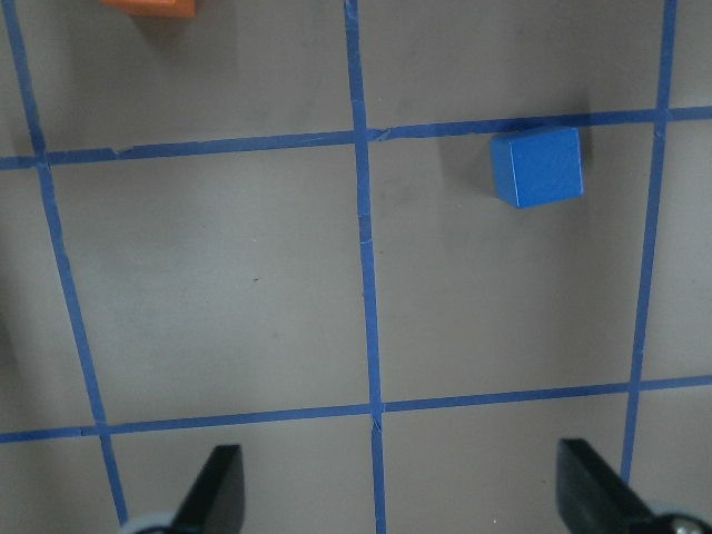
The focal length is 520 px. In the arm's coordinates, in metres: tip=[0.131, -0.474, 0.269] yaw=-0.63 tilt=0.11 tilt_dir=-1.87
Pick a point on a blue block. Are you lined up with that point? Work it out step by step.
Blue block: at (537, 167)
Going straight down, the gripper lands at: (360, 265)
Error right in the image ≈ 0.123 m
Error up in the image ≈ 0.079 m
Image right, in the arm's axes = (cos(yaw), sin(yaw)) = (cos(-0.63), sin(-0.63)) = (0.808, -0.589)
Image up, in the arm's axes = (-sin(yaw), cos(yaw)) = (0.589, 0.808)
Move = error right × image right + error up × image up = 0.123 × (0.808, -0.589) + 0.079 × (0.589, 0.808) = (0.146, -0.009) m
New position = tip + move = (0.131, -0.474) + (0.146, -0.009) = (0.277, -0.483) m
Distance to move = √(0.146² + (-0.009)²) = 0.146 m
Lined up (within 0.02 m)? 0.146 ≥ 0.02, so no
